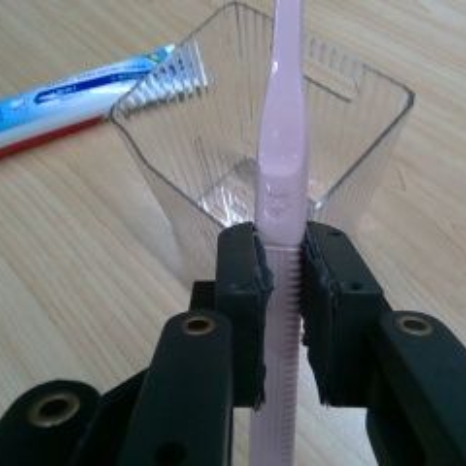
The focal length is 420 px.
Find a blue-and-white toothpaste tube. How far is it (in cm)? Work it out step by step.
Position in the image: (24, 121)
Endpoints: (42, 88), (59, 137)
Apparent size = √((59 − 42)² + (137 − 88)²) = 52 px
Real size ≈ 3.8 cm
Depth = focal length × real size ÷ apparent size = 420 × 3.8 ÷ 52 = 30.7 cm
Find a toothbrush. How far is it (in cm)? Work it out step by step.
Position in the image: (280, 200)
Endpoints: (259, 232), (304, 234)
Apparent size = √((304 − 259)² + (234 − 232)²) = 45 px
Real size ≈ 1.0 cm
Depth = focal length × real size ÷ apparent size = 420 × 1.0 ÷ 45 = 9.3 cm
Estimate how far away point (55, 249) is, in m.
0.289
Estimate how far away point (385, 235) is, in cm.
27.2
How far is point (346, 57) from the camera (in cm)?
18.8
